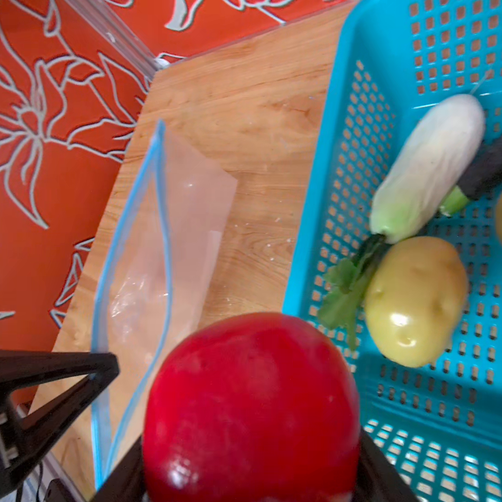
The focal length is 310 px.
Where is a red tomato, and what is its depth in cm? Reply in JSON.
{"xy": [253, 428], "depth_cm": 6.7}
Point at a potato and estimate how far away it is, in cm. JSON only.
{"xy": [416, 290], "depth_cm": 21.9}
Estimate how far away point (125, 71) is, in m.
0.681
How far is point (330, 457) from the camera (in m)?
0.069
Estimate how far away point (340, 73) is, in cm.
24.7
